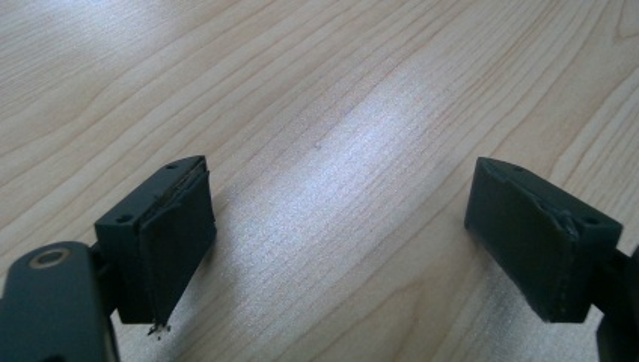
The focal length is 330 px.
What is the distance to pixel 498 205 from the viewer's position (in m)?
0.082

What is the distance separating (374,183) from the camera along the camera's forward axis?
0.361ft

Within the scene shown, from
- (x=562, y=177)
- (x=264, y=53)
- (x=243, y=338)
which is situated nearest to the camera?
(x=243, y=338)

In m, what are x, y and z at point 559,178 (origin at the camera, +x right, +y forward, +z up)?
(0.083, 0.112, 0.001)

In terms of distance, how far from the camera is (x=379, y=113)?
12.2 cm

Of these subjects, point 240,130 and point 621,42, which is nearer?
point 240,130

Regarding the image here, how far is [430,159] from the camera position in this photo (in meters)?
0.114

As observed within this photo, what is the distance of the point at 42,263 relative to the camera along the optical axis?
0.060 meters

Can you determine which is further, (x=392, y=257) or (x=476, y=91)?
(x=476, y=91)

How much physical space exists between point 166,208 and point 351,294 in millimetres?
56

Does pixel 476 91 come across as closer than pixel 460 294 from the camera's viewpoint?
No

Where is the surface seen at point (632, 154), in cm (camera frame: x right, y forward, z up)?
(11.2, 11.6, 1.0)

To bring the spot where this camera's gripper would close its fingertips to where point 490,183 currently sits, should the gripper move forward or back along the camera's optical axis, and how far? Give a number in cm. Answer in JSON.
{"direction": "back", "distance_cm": 2.7}

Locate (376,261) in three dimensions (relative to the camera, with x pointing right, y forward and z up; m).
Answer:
(0.017, 0.099, -0.024)

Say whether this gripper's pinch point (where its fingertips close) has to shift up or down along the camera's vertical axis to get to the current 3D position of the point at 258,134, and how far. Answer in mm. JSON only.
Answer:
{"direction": "up", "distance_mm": 18}

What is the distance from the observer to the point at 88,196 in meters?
0.105

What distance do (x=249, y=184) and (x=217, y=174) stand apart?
0.012 m

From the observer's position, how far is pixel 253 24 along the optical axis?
0.456 ft

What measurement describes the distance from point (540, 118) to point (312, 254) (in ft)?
0.326

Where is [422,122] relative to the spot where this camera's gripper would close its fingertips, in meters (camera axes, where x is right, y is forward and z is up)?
(0.028, 0.009, 0.023)

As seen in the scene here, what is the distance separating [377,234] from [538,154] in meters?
0.067

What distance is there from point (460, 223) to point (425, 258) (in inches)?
0.66

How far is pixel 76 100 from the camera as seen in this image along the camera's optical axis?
0.397 feet

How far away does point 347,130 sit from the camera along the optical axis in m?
0.118

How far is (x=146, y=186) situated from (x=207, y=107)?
0.055 meters

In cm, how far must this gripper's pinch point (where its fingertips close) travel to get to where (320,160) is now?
1.3

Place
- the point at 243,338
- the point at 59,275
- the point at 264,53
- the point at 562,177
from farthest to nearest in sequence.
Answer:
the point at 264,53 → the point at 562,177 → the point at 243,338 → the point at 59,275
